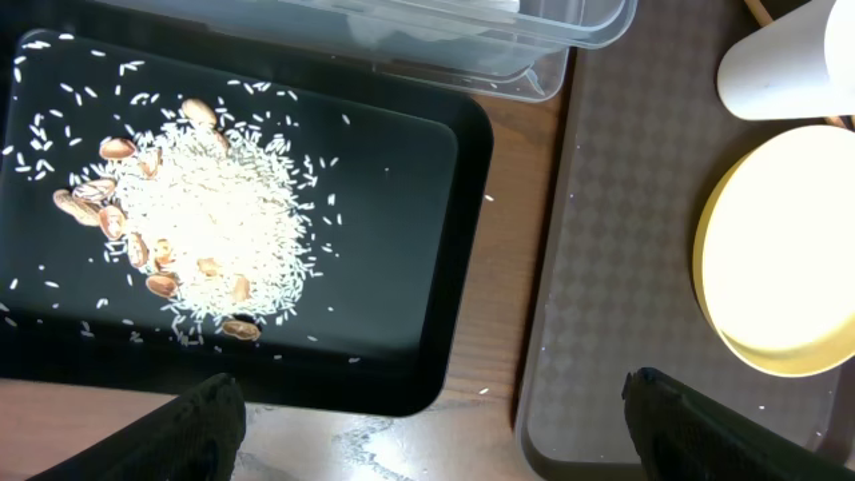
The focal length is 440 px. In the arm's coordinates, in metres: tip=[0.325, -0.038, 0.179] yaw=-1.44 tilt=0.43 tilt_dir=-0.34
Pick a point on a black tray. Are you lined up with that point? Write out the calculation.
Black tray: at (389, 269)
Spot straight below the gripper: (369, 272)
Gap right in the image ≈ 0.013 m
Gap up in the image ≈ 0.001 m
Image right, in the arm's axes = (cos(yaw), sin(yaw)) = (cos(-1.44), sin(-1.44)) = (0.130, -0.991)
Image up, in the arm's axes = (-sin(yaw), cos(yaw)) = (0.991, 0.130)
Move = gap right · image right + gap up · image up = 0.013 · (0.130, -0.991) + 0.001 · (0.991, 0.130) = (0.003, -0.013) m
Target = tip + move = (0.325, -0.038) + (0.003, -0.013) = (0.328, -0.051) m
Distance to move = √(0.003² + (-0.013)²) = 0.013 m
Lined up (within 0.02 m)? 0.013 < 0.02, so yes
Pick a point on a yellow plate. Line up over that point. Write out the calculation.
Yellow plate: at (788, 254)
Spot straight below the gripper: (369, 272)
Gap right in the image ≈ 0.320 m
Gap up in the image ≈ 0.009 m
Image right, in the arm's axes = (cos(yaw), sin(yaw)) = (cos(-1.44), sin(-1.44)) = (0.130, -0.991)
Image up, in the arm's axes = (-sin(yaw), cos(yaw)) = (0.991, 0.130)
Move = gap right · image right + gap up · image up = 0.320 · (0.130, -0.991) + 0.009 · (0.991, 0.130) = (0.051, -0.316) m
Target = tip + move = (0.325, -0.038) + (0.051, -0.316) = (0.376, -0.354) m
Distance to move = √(0.051² + (-0.316)²) = 0.320 m
Lined up to begin with (within 0.02 m)? 0.320 ≥ 0.02, so no
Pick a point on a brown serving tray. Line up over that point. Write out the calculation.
Brown serving tray: at (601, 269)
Spot straight below the gripper: (369, 272)
Gap right in the image ≈ 0.163 m
Gap up in the image ≈ 0.000 m
Image right, in the arm's axes = (cos(yaw), sin(yaw)) = (cos(-1.44), sin(-1.44)) = (0.130, -0.991)
Image up, in the arm's axes = (-sin(yaw), cos(yaw)) = (0.991, 0.130)
Move = gap right · image right + gap up · image up = 0.163 · (0.130, -0.991) + 0.000 · (0.991, 0.130) = (0.021, -0.162) m
Target = tip + move = (0.325, -0.038) + (0.021, -0.162) = (0.346, -0.200) m
Distance to move = √(0.021² + (-0.162)²) = 0.163 m
Lined up to begin with (within 0.02 m)? 0.163 ≥ 0.02, so no
